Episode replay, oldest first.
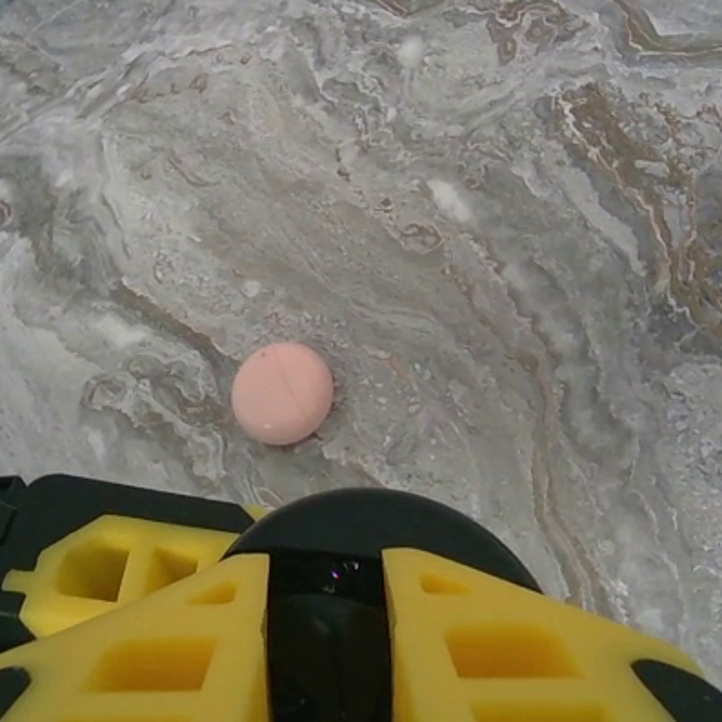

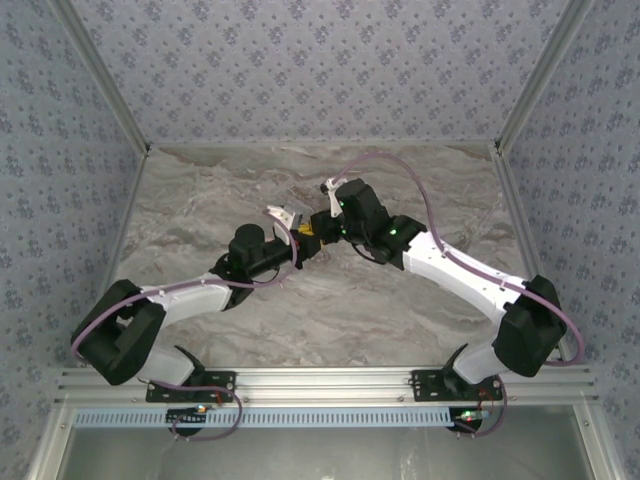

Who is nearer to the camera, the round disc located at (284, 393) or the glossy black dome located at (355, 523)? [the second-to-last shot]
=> The glossy black dome is the nearer one.
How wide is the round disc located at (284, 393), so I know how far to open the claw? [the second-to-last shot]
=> Just about 4.9 cm.
